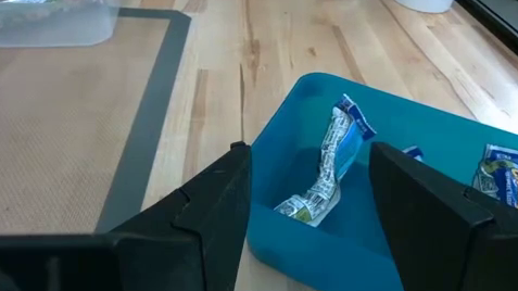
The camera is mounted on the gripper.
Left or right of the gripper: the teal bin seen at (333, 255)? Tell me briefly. Confirmed: right.
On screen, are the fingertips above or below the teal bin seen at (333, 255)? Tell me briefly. The fingertips appear above the teal bin seen at (333, 255) in the photo.
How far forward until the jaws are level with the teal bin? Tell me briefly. 4.1cm forward.
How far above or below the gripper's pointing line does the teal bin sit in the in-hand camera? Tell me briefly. The teal bin is 7.7cm down.
